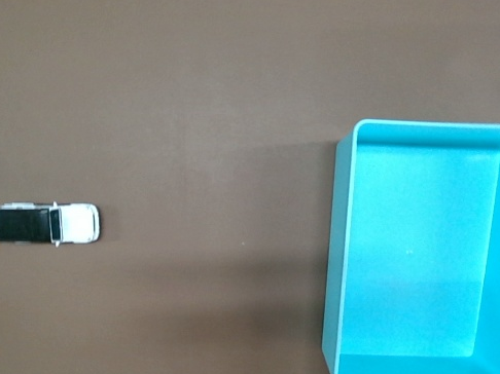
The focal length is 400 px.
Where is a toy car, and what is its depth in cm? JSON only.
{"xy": [56, 224], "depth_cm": 51.1}
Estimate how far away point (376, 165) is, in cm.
53.0
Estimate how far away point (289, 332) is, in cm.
56.6
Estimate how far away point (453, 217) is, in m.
0.540
